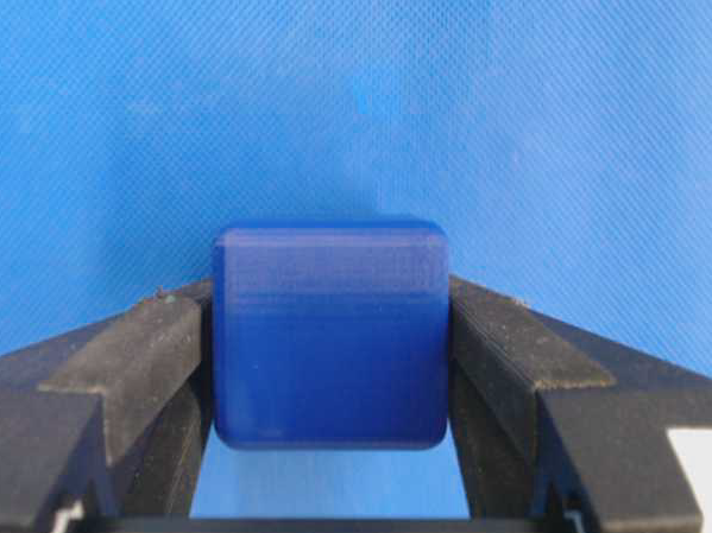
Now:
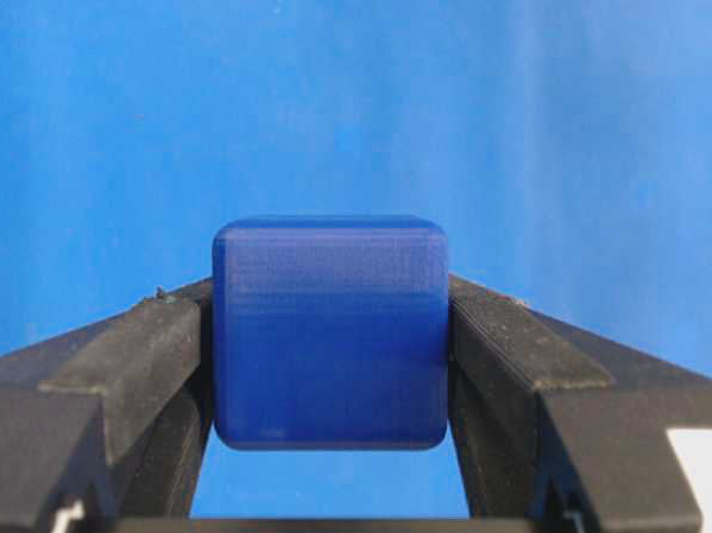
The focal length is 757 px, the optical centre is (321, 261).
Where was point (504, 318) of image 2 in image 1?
on the gripper
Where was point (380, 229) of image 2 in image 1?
moved
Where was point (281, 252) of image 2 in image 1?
moved
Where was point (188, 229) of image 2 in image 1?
[65, 247]
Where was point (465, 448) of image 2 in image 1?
on the gripper
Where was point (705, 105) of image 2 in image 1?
out of view
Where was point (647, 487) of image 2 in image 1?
on the gripper
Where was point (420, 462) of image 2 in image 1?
out of view
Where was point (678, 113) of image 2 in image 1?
out of view
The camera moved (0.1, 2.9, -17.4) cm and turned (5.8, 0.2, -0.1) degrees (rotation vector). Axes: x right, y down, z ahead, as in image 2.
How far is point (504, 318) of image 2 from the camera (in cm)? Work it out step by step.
Same point in image 1: it moves with the camera, so can't triangulate
Estimated depth ≈ 12.4 cm
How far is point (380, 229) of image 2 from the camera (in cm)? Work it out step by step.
Same point in image 1: it moved, so can't triangulate
Estimated depth ≈ 13.5 cm
